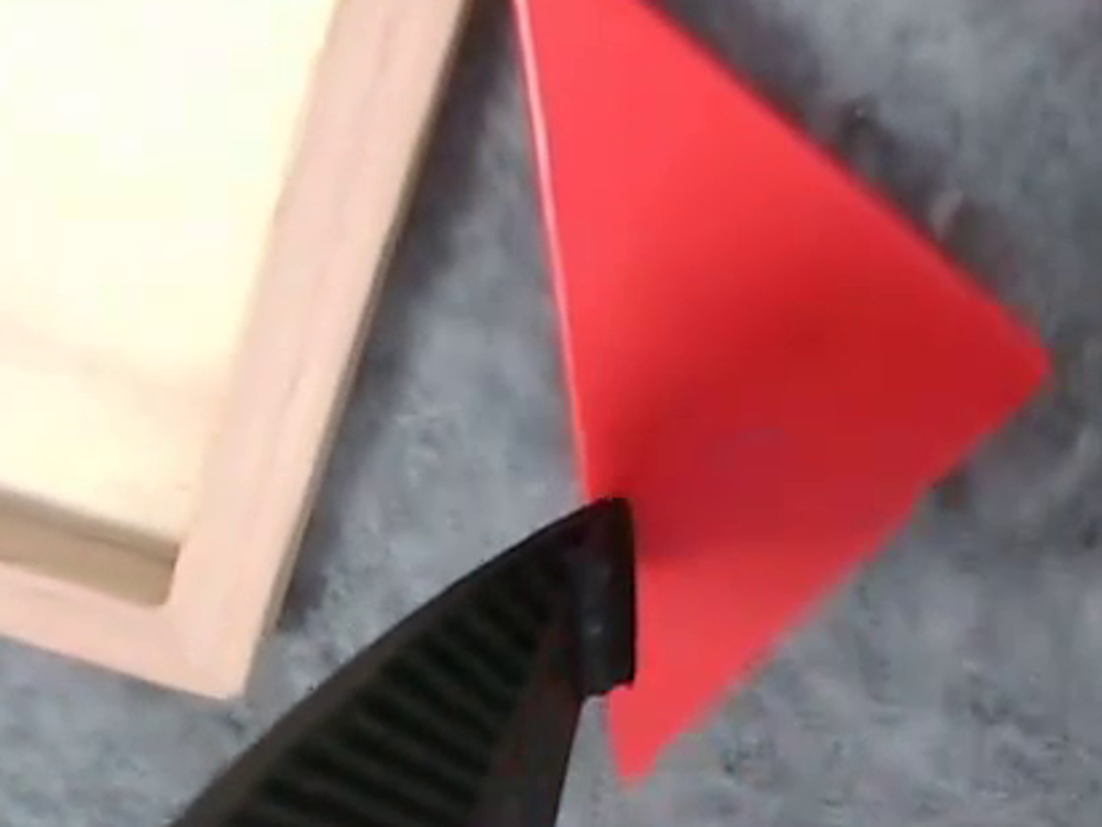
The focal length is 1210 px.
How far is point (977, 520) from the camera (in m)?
0.14
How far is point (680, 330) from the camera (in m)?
0.12
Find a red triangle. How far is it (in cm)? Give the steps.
Position in the image: (785, 362)
Edges: (564, 336), (967, 282)
Size in pixels = sqrt((967 - 564)^2 + (336 - 282)^2) = 407 px
True size ≈ 4.2 cm
Distance = focal length * true size / size in pixels = 1210 * 4.2 / 407 = 12.5 cm
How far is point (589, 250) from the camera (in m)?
0.12
